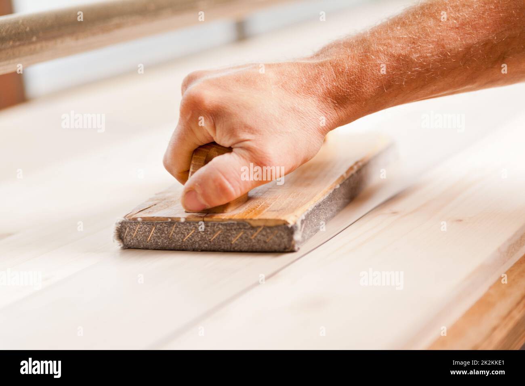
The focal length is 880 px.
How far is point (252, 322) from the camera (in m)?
0.45
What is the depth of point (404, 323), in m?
0.44
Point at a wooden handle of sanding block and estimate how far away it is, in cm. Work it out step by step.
Position in the image: (203, 160)
Endpoints: (202, 145), (229, 211)
Apparent span = sqrt((229 - 202)**2 + (211 - 145)**2) = 71 px
Physical span ~ 4.6 cm
Distance from the camera = focal length * physical span / apparent span = 880 * 4.6 / 71 = 57.0 cm
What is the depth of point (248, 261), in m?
0.52
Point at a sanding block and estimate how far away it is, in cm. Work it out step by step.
Position in the image: (264, 204)
Endpoints: (123, 246), (394, 157)
Apparent span = sqrt((394 - 123)**2 + (246 - 157)**2) = 285 px
Physical span ~ 17.8 cm
Distance from the camera = focal length * physical span / apparent span = 880 * 17.8 / 285 = 55.0 cm
